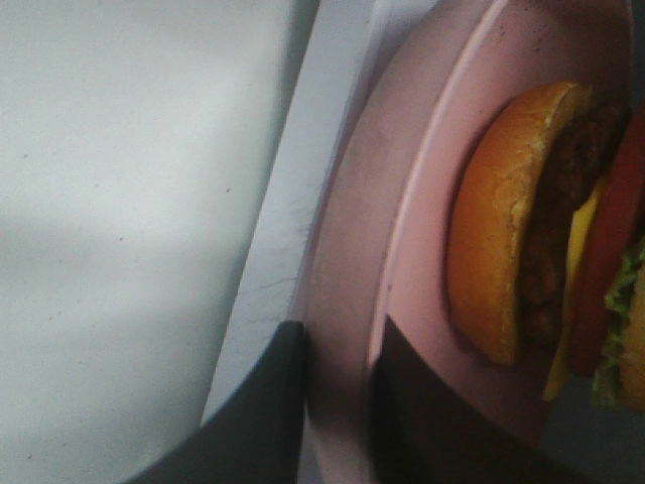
farther from camera (the point at (379, 262) vs the point at (290, 146))	the point at (290, 146)
farther from camera (the point at (253, 379) vs the point at (350, 21))	the point at (350, 21)
farther from camera (the point at (206, 130) vs the point at (60, 121))	the point at (206, 130)
